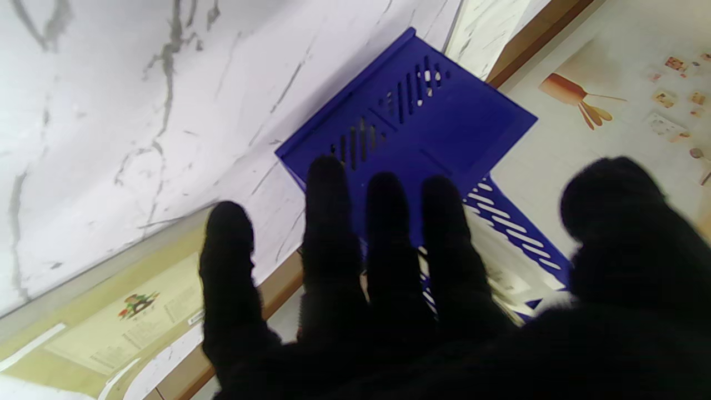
Taking depth into account, what's the distance between pixel [113, 39] and pixel [90, 208]?
Around 3.5 inches
what is distance of pixel [95, 68] to the camera
Around 4.3 inches
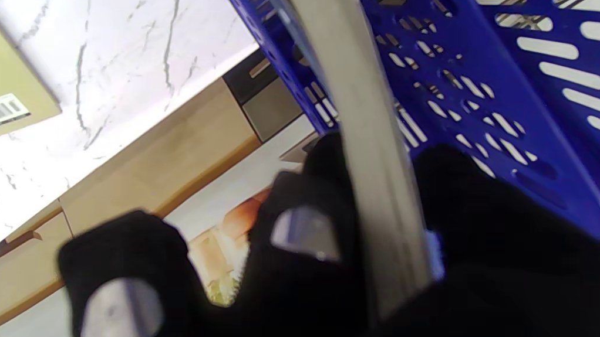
Taking depth into account, what's the distance between pixel [259, 78] and pixel [202, 16]?
Around 9.3 inches
what is distance of pixel [204, 119] to the camera
Around 19.9 inches
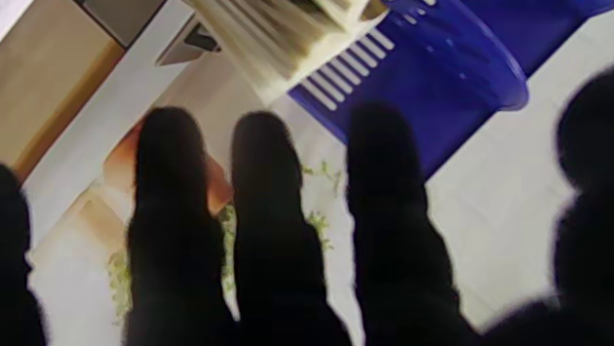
Taking depth into account, what's the distance between pixel [93, 274] and pixel [64, 308]?
Around 2.2 inches
what is distance of pixel [64, 308] to the camera
Around 22.2 inches
